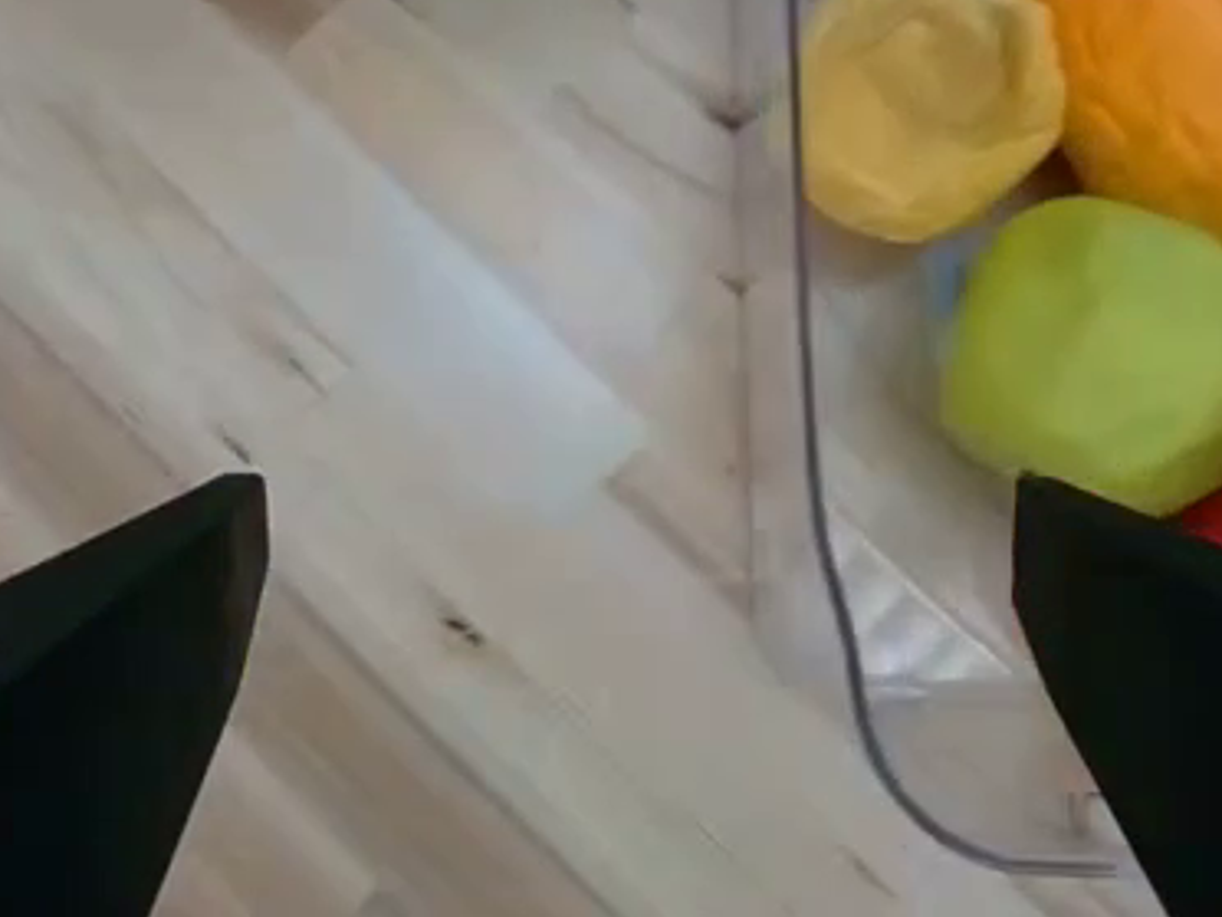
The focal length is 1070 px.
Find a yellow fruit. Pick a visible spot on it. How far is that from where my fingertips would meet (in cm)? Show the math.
Where the fingertips would meet: pixel (643, 517), depth ≈ 10.9 cm
Yellow fruit: pixel (927, 54), depth ≈ 25.2 cm
Ahead = object depth - fingertip depth = 25.2 - 10.9 = 14.3 cm
Right of the fingertips ≈ 8.2 cm
Down from the fingertips ≈ -8.6 cm
Total distance = √(ahead² + right² + down²) = √(14.3² + 8.2² + (-8.6)²) = 18.6 cm
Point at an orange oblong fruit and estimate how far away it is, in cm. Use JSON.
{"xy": [1207, 136], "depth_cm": 25.1}
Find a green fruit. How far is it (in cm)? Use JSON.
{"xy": [1118, 320], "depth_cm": 23.2}
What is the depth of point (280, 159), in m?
0.297
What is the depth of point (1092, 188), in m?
0.275
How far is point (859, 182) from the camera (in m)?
0.259
